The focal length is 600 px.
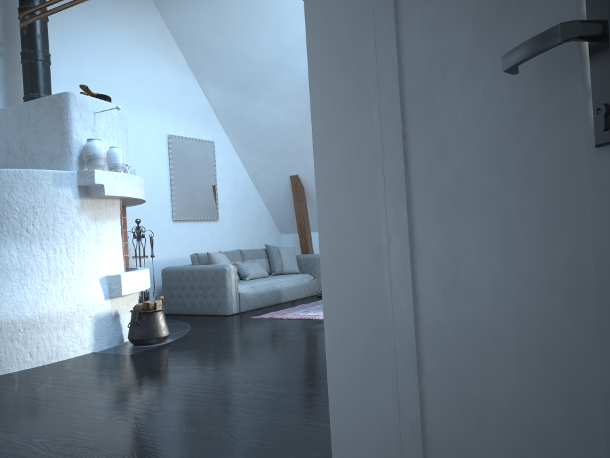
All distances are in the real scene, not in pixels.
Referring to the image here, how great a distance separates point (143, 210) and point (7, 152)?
2.28m

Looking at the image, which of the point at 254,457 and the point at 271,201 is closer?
the point at 254,457

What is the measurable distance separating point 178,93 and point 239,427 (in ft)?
21.3

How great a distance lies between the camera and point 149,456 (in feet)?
8.37

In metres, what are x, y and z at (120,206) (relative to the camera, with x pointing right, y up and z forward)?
(-1.78, 0.22, 5.78)

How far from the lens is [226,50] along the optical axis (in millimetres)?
8314

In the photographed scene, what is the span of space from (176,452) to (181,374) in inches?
62.0

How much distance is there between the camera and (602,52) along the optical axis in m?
0.72

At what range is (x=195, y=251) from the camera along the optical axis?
8623 millimetres

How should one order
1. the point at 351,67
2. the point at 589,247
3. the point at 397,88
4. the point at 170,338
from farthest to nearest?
1. the point at 170,338
2. the point at 351,67
3. the point at 397,88
4. the point at 589,247

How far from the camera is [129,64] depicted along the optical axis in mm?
7764

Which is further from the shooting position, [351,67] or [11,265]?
[11,265]

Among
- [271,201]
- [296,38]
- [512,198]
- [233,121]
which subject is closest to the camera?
[512,198]

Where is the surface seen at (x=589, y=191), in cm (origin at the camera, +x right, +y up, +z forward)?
(36, 5, 77)

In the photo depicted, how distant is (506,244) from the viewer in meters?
0.98

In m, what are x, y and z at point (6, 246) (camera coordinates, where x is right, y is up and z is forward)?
(-2.40, -0.14, 4.81)

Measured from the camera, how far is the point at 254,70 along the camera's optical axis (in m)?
8.37

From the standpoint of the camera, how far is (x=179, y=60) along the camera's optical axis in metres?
8.58

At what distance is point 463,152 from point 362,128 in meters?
0.59

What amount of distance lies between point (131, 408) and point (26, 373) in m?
1.61

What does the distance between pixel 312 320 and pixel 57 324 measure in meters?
2.56

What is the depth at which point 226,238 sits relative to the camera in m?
9.25

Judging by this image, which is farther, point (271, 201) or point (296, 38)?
point (271, 201)
